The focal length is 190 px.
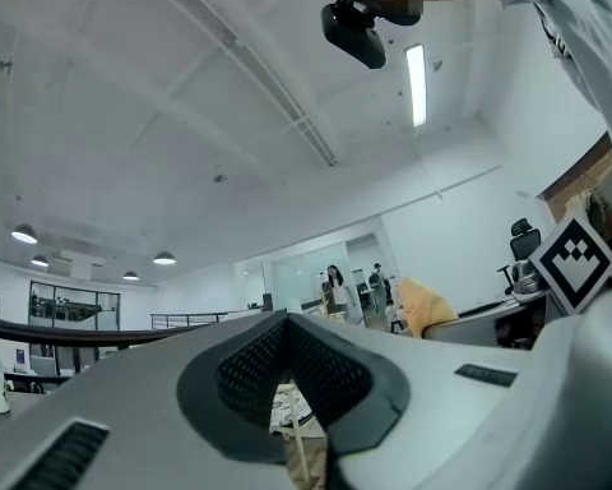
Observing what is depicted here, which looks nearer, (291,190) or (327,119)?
(327,119)

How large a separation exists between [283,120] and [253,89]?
0.706 meters

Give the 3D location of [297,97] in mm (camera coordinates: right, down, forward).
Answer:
(-74, -1818, 1964)

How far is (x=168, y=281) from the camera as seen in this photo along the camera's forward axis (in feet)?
18.943

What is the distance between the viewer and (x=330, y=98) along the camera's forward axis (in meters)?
2.196

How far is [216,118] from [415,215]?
3.488 meters

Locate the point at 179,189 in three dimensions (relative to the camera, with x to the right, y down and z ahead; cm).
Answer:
(-268.4, -111.6, 344.9)

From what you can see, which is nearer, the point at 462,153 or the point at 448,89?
the point at 448,89

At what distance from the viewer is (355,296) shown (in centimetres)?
505.4

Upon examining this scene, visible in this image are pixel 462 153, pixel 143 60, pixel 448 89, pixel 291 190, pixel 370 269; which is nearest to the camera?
pixel 143 60

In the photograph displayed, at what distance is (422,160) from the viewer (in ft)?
9.519

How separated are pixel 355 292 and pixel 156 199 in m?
5.366

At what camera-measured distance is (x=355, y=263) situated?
224.33 inches

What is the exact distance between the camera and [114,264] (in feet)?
15.449

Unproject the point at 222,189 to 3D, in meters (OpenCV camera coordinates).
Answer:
(-1.826, -1.188, 3.838)

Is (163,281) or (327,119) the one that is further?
(163,281)

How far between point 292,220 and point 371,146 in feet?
6.963

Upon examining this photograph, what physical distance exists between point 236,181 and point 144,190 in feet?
6.648

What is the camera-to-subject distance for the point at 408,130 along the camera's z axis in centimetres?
297.6

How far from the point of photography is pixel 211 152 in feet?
9.102

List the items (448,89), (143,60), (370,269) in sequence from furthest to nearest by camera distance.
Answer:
1. (370,269)
2. (448,89)
3. (143,60)

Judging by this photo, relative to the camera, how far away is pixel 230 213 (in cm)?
452.2

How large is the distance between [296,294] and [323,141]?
4331 mm
